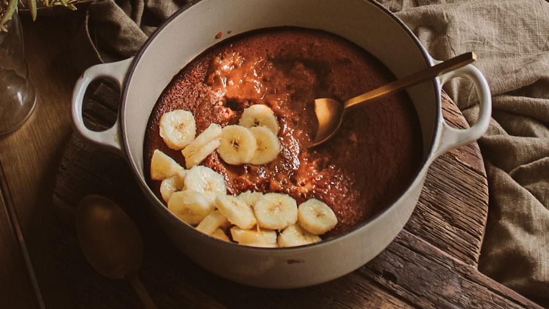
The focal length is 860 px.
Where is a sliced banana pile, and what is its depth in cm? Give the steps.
Position in the image: (239, 209)
Edges: (151, 176), (326, 232)
Span in the image = √((326 − 151)² + (232 − 176)²) = 184 px
Actual span ≈ 13.6 cm
Distance = focal length × actual span ÷ span in the image = 860 × 13.6 ÷ 184 = 63.6 cm
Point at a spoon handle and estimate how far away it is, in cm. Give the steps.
Position in the image: (416, 78)
Edges: (345, 105), (476, 55)
Span in the image = √((476 − 345)² + (105 − 55)²) = 140 px
Actual span ≈ 10.4 cm
Distance = focal length × actual span ÷ span in the image = 860 × 10.4 ÷ 140 = 63.9 cm
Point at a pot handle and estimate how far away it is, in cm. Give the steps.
Position in the image: (78, 101)
Edges: (99, 144), (101, 64)
Span in the image = √((101 − 99)² + (144 − 64)²) = 80 px
Actual span ≈ 5.7 cm
Distance = focal length × actual span ÷ span in the image = 860 × 5.7 ÷ 80 = 61.3 cm
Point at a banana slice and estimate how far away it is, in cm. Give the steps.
Position in the image: (189, 206)
Edges: (168, 200), (212, 211)
Span in the image = √((212 − 168)² + (211 − 200)²) = 45 px
Actual span ≈ 3.3 cm
Distance = focal length × actual span ÷ span in the image = 860 × 3.3 ÷ 45 = 63.1 cm
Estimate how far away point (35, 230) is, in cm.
75.1
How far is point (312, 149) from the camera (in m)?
0.701
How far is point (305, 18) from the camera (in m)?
0.765
